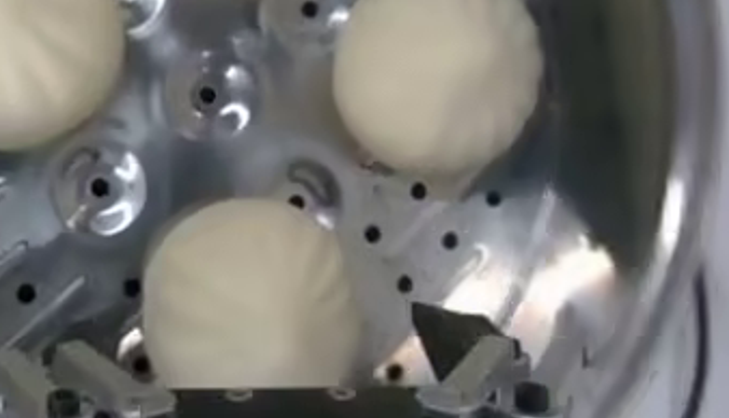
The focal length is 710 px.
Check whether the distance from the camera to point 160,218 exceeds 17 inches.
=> no
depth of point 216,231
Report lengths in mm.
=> approximately 214 millimeters
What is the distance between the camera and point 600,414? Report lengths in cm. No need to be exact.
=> approximately 23 centimeters
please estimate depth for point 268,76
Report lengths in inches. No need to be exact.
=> approximately 10 inches
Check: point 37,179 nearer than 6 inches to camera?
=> no
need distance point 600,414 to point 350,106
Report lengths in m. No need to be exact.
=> approximately 0.12 meters
